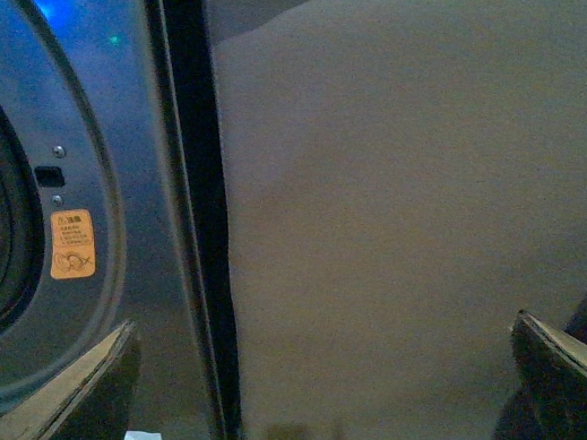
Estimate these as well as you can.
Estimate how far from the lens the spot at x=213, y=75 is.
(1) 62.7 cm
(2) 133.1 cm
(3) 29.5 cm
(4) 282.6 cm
3
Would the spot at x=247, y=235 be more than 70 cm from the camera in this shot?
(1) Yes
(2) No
2
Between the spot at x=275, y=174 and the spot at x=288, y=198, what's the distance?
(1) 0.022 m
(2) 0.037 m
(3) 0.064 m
1
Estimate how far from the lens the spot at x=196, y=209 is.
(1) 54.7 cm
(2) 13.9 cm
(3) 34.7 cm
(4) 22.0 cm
3
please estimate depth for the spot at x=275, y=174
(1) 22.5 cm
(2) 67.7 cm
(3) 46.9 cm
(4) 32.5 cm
4
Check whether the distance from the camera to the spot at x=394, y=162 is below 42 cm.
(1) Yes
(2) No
1
